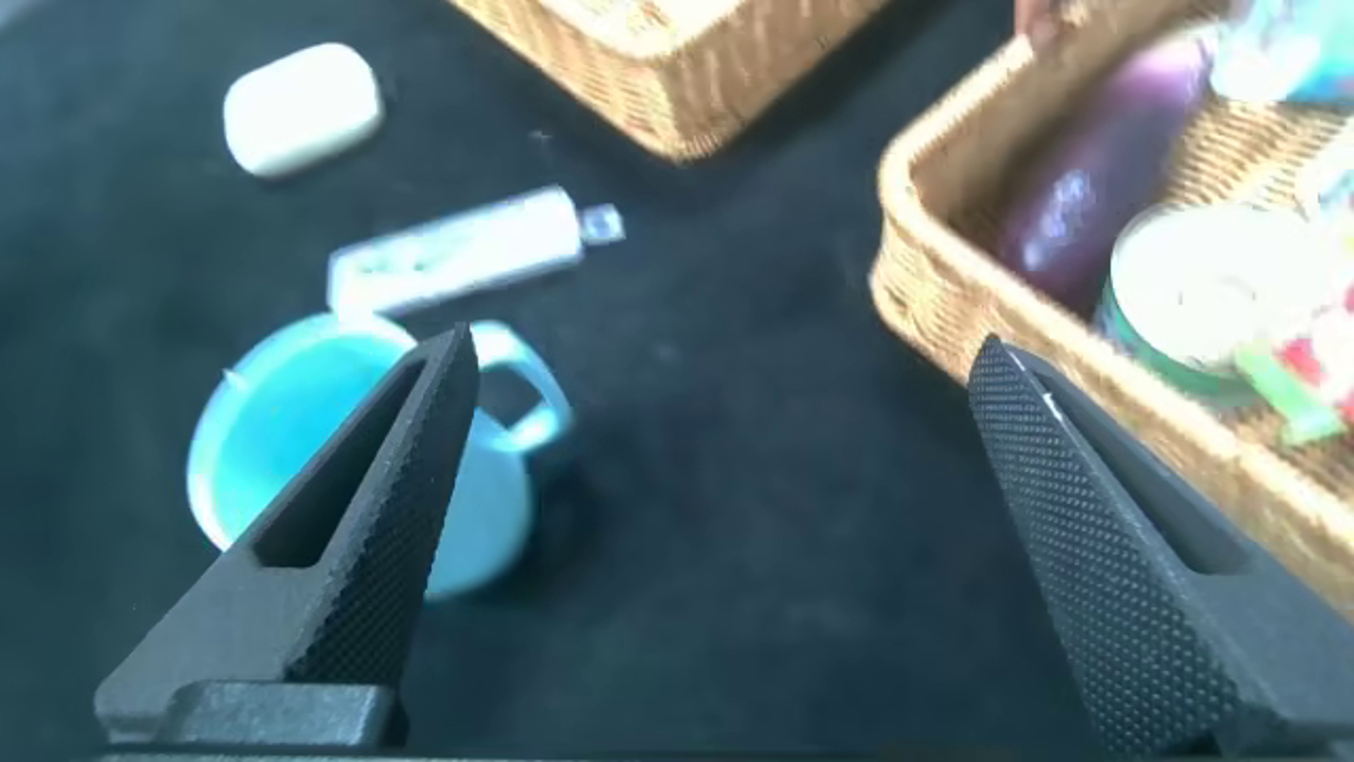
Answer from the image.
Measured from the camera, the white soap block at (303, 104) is 0.388 meters away.
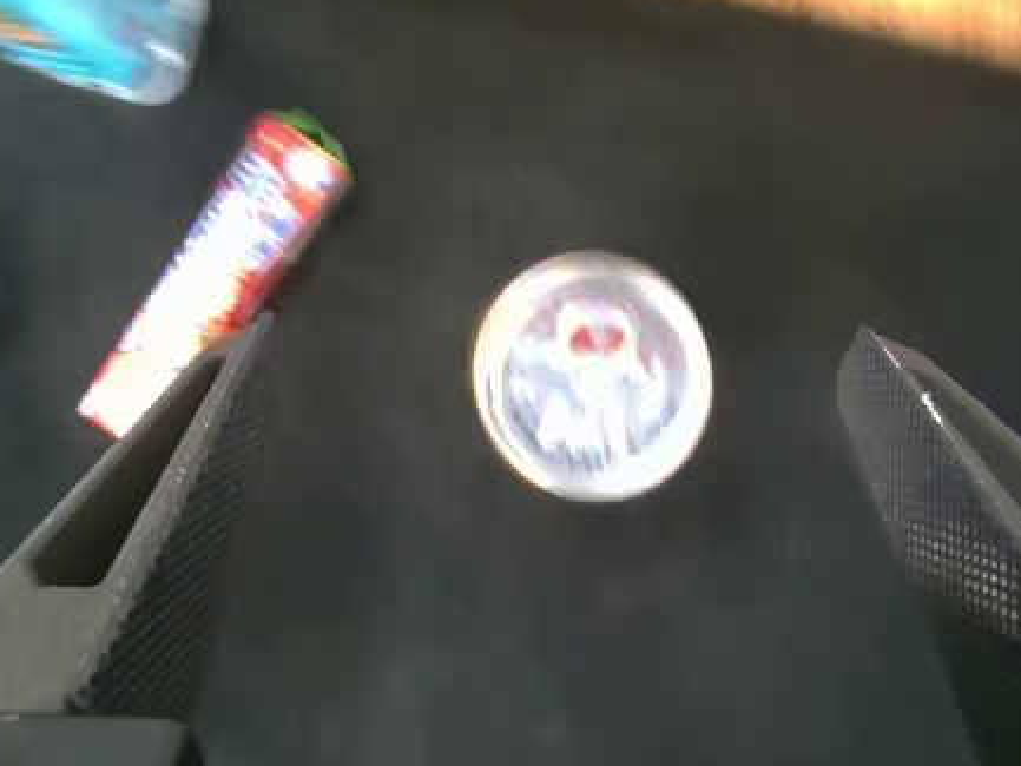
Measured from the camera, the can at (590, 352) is 0.197 meters away.
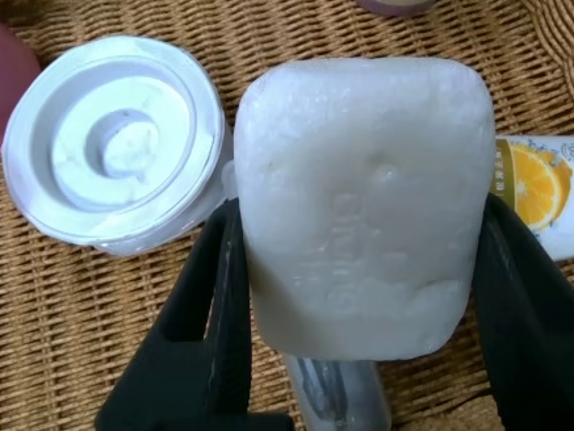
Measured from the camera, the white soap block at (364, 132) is 0.095 meters away.
